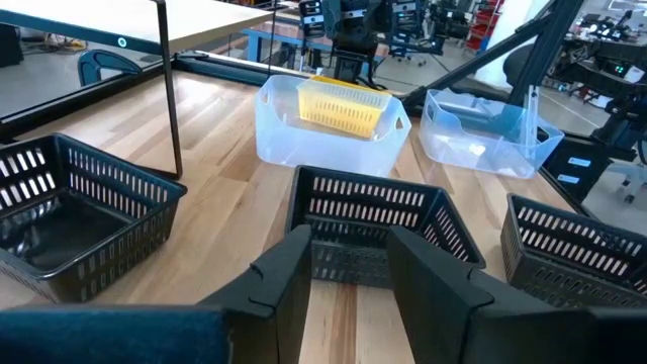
Input: Is the yellow basket at x=340, y=105 too wide to be grasped by fingers that can open only to 0.11 metres? Yes or no?
Output: no
Input: The spot occupied by the black basket at x=349, y=203 is where the yellow basket at x=340, y=105 needs to end up; what move in the camera's left/right, up/down and forward/back directions gets it there? No need to be exact.
Output: 0.00 metres right, 0.15 metres down, 0.19 metres back
